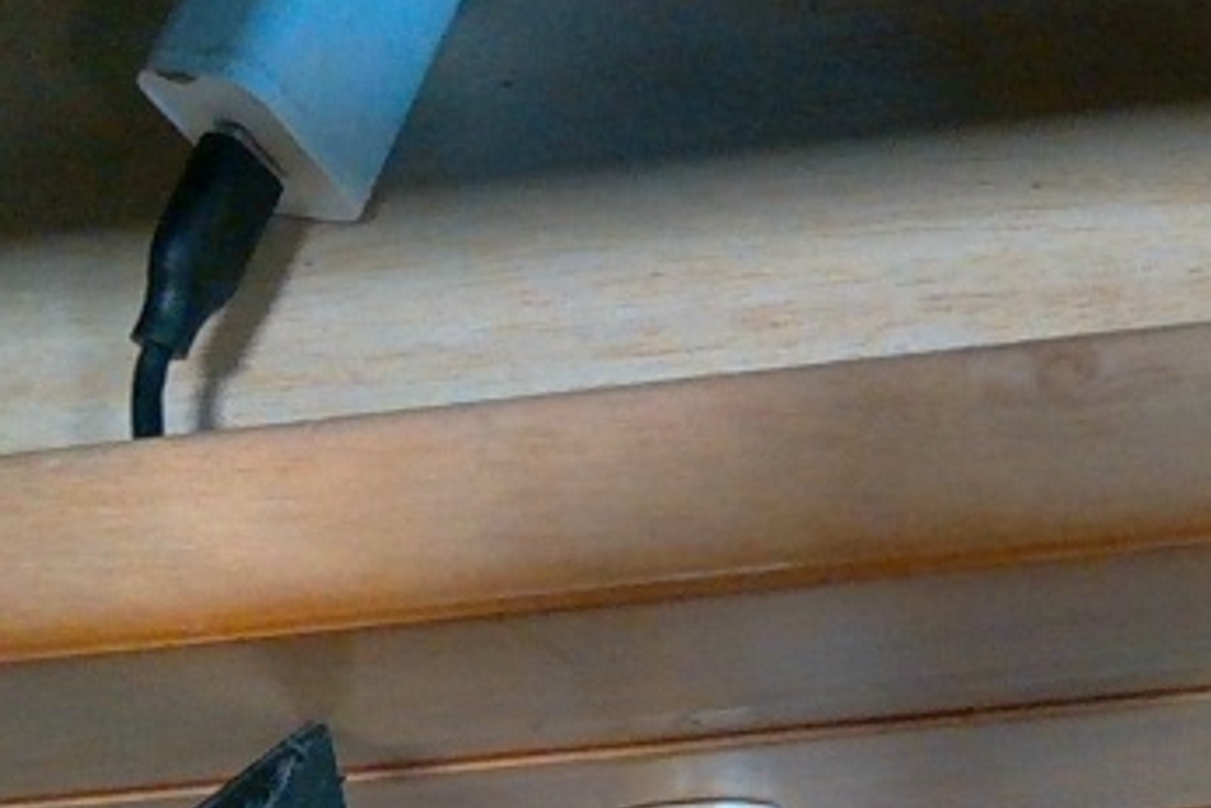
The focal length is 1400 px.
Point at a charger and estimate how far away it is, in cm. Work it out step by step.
Pixel: (316, 8)
Opposite edges: (140, 82), (368, 196)
Span in the image = √((368 − 140)² + (196 − 82)²) = 255 px
Real span ≈ 3.4 cm
Distance from the camera = focal length × real span / span in the image = 1400 × 3.4 / 255 = 18.7 cm
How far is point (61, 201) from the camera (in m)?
0.22
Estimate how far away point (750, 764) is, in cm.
12.2
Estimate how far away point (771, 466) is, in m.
0.08
